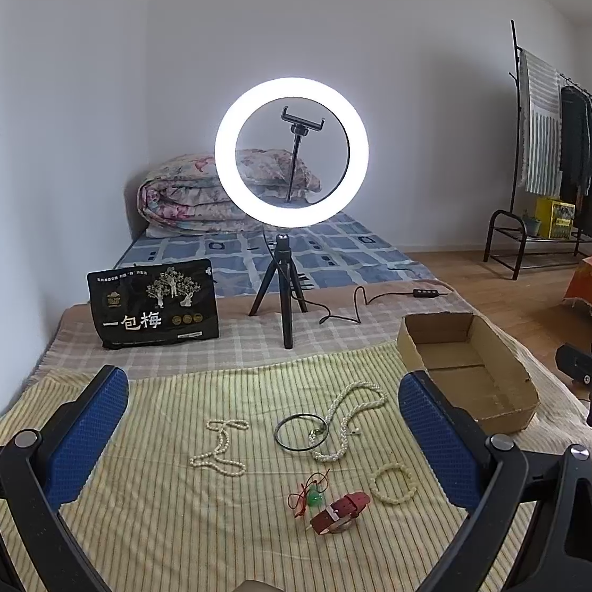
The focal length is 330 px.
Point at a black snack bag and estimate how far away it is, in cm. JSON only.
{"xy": [153, 303], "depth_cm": 57.7}
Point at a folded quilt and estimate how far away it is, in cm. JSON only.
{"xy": [185, 192], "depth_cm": 123.6}
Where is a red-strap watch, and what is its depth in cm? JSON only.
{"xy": [339, 514], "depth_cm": 24.3}
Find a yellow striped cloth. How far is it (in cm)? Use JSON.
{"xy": [164, 527], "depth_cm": 26.6}
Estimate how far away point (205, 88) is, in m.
1.516
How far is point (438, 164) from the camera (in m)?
1.798
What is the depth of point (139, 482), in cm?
31.6
